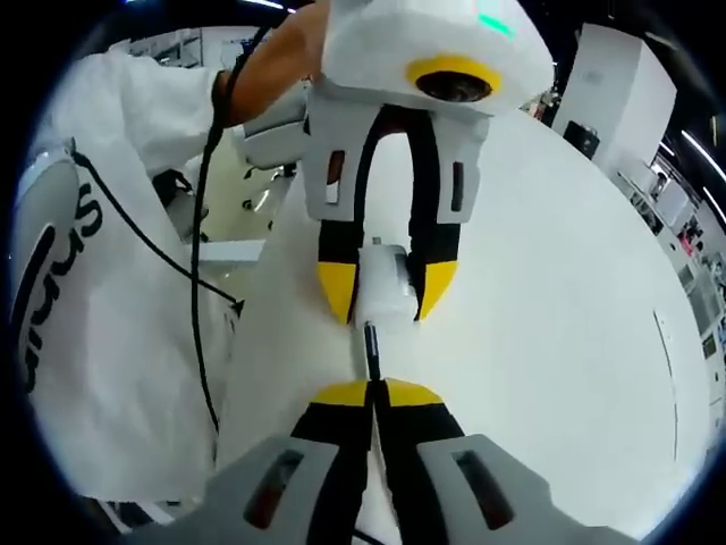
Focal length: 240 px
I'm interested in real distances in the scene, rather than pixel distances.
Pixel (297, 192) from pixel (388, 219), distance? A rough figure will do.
Just about 11cm.

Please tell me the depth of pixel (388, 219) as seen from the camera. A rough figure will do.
It's about 23cm away.

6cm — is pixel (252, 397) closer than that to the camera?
nope

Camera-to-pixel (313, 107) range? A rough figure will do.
It's 8cm away.

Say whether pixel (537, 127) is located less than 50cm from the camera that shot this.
nope

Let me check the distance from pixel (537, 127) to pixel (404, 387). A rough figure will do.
Just about 137cm.

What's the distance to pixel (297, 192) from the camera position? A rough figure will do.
Approximately 24cm.

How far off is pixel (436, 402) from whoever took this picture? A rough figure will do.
Around 9cm.

